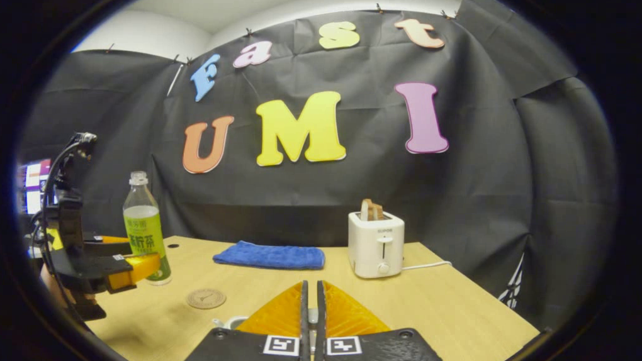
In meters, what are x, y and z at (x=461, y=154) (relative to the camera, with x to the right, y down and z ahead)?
(0.523, -0.121, 0.610)

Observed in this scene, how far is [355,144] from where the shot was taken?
2.426 ft

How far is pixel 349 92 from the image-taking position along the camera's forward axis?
75.5 cm

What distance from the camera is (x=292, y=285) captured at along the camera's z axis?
0.460 metres

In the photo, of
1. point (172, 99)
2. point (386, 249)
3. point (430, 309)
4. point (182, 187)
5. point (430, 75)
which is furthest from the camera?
point (172, 99)

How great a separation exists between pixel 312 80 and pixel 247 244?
2.792 ft

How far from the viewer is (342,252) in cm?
70.6

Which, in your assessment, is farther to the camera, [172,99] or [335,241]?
[172,99]

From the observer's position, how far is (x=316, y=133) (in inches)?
30.84

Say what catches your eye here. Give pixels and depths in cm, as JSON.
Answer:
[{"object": "coaster", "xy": [206, 298], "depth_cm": 33.5}]

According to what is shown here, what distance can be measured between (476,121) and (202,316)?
1.085 meters

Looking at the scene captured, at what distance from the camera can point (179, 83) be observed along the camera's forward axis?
106.9cm

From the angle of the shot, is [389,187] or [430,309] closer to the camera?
[430,309]

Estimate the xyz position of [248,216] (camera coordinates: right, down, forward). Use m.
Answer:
(-0.314, 0.173, 0.824)

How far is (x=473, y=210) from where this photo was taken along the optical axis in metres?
0.600

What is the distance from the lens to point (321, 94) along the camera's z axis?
786 millimetres

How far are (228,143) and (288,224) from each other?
527 millimetres

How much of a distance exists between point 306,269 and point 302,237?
0.725 ft
